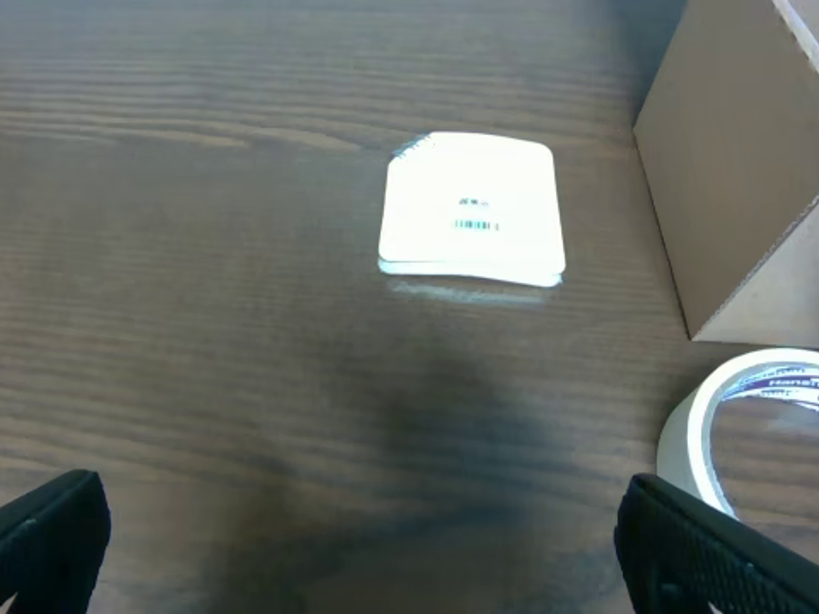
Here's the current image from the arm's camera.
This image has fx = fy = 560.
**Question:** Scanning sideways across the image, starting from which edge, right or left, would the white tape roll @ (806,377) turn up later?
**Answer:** left

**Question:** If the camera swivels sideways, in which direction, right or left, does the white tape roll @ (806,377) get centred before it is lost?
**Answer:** right

